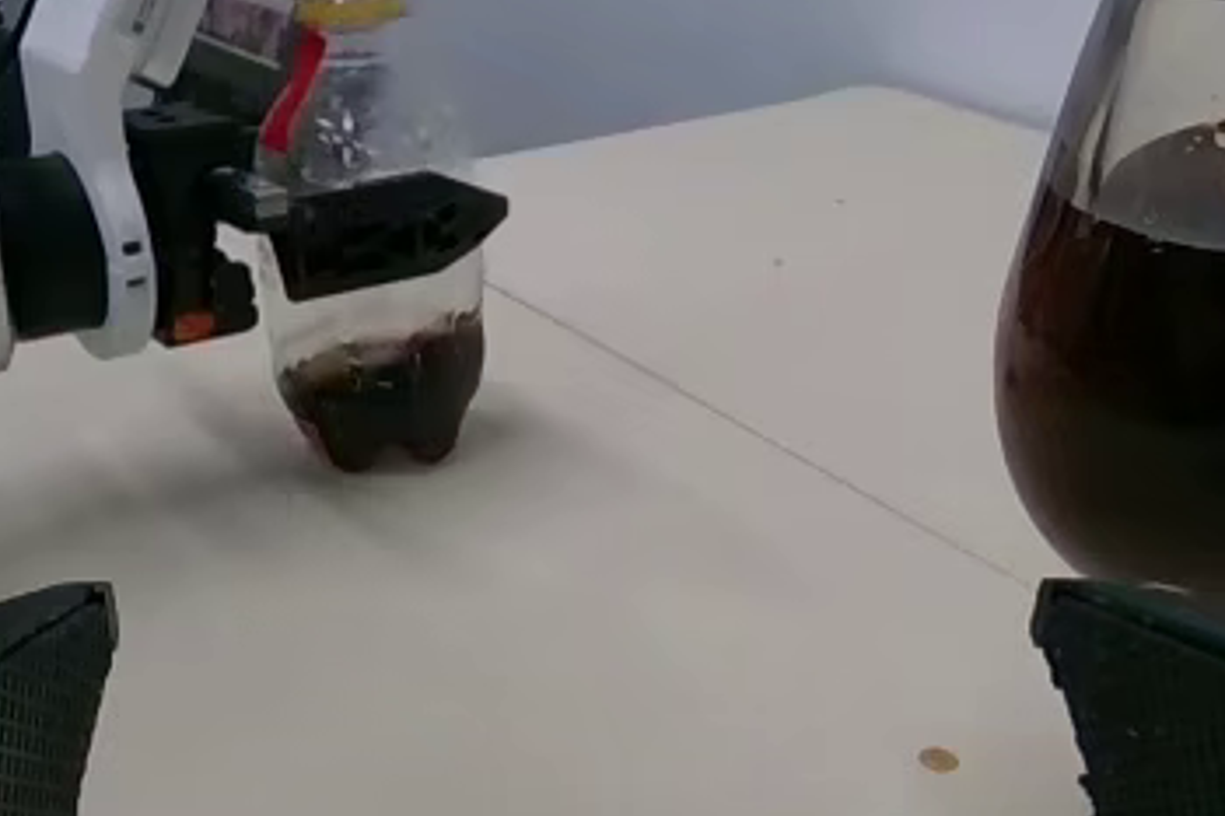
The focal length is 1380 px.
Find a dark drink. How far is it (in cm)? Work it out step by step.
Position in the image: (365, 397)
Edges: (303, 423), (476, 382)
Size in pixels = √((476 − 303)² + (423 − 382)²) = 178 px
Physical size ≈ 5.3 cm
Depth = focal length × physical size ÷ size in pixels = 1380 × 5.3 ÷ 178 = 41.1 cm
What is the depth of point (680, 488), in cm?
40.6
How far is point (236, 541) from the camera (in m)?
0.386
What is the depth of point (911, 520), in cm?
39.0
